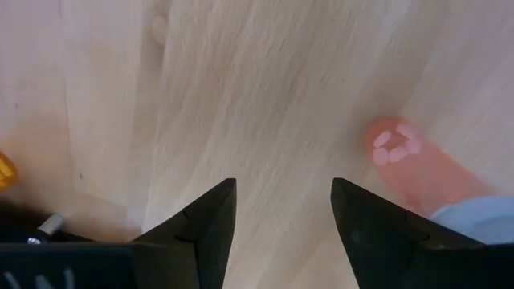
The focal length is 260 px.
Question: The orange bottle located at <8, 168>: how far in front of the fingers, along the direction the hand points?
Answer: Approximately 4 inches.

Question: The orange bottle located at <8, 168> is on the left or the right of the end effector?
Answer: Left.

